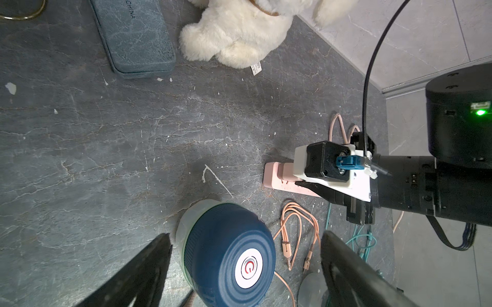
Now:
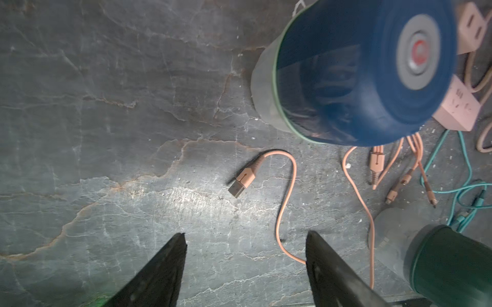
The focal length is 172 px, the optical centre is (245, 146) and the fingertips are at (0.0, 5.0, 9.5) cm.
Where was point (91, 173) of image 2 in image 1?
out of view
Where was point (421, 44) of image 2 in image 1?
[249, 262]
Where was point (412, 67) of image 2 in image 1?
[247, 276]
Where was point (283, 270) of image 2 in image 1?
out of view
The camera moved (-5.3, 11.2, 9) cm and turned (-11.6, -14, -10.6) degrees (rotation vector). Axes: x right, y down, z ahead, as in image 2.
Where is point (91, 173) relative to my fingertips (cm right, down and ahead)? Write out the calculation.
Match in image 1: out of view, so can't triangulate
Depth by eye ~ 13.9 cm
Right of the camera ~ -12.4 cm
Down from the camera ~ 2.0 cm
From the fingertips = (right, down, depth) - fingertips = (-12.4, 2.0, 13.9) - (0.0, 5.0, 9.5) = (-12.4, -3.0, 4.4) cm
Would the fingertips close on that exact spot? no
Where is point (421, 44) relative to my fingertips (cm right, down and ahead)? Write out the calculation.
Match in image 1: (249, 262)
Lens distortion: small, but non-square pixels can throw off triangulation
Depth by eye ~ 7.9 cm
Right of the camera ~ 8.1 cm
Down from the camera ~ -4.4 cm
From the fingertips = (right, down, depth) - fingertips = (8.1, -4.4, 7.9) - (0.0, 5.0, 9.5) = (8.1, -9.4, -1.6) cm
Would the fingertips close on that exact spot? no
